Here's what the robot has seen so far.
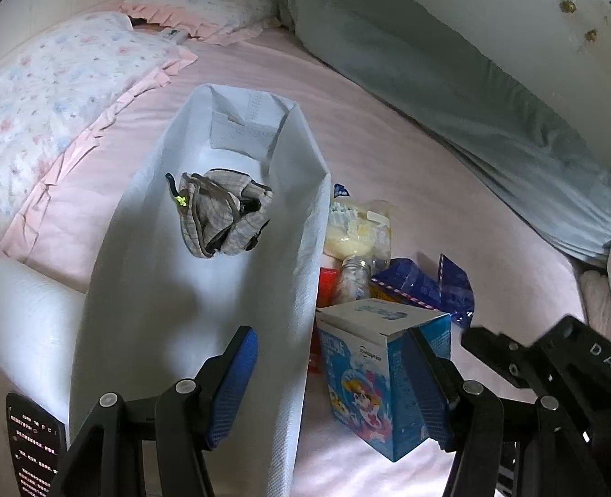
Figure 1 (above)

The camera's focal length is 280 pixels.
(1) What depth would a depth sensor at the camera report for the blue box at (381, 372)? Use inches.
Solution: about 5.2 inches
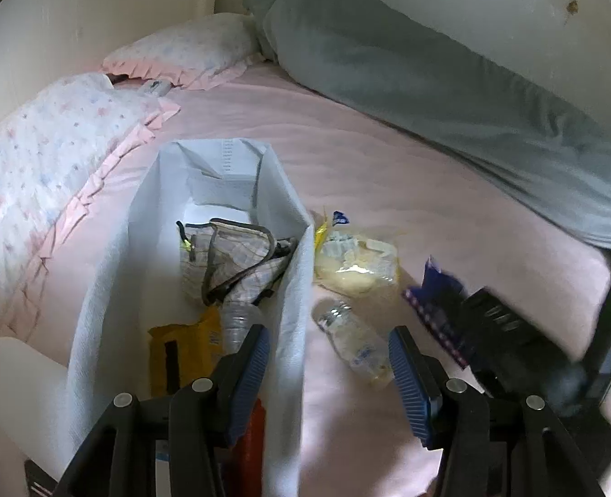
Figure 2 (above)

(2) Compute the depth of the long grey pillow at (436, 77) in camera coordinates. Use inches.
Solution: about 17.3 inches
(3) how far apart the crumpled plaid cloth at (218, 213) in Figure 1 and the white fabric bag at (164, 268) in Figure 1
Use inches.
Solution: about 3.1 inches
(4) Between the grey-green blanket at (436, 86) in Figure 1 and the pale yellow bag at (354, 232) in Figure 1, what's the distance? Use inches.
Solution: about 17.2 inches
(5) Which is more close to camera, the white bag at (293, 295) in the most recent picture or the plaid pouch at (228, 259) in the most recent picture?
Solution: the white bag
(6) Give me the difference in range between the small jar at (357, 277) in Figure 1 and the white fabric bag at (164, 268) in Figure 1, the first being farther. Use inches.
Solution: about 1.5 inches
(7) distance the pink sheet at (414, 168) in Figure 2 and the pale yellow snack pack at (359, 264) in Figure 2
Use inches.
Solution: about 10.4 inches
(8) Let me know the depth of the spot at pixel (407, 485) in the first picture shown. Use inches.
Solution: about 7.1 inches
